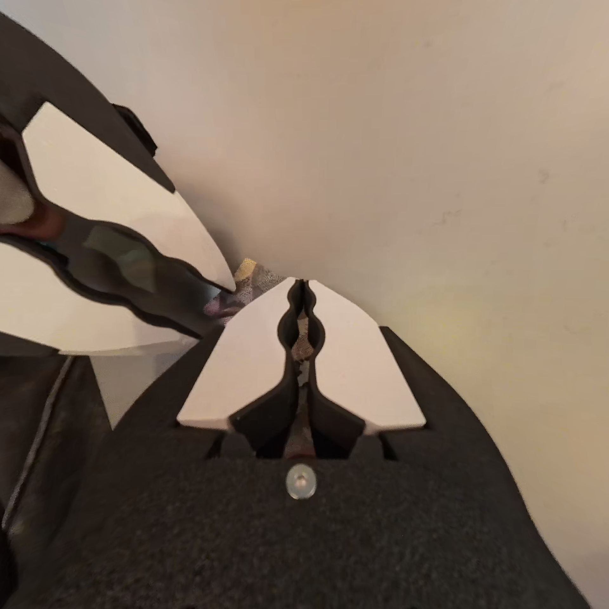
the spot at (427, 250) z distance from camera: 14 centimeters
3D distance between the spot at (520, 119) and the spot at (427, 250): 8 centimeters
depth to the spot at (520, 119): 14 centimeters
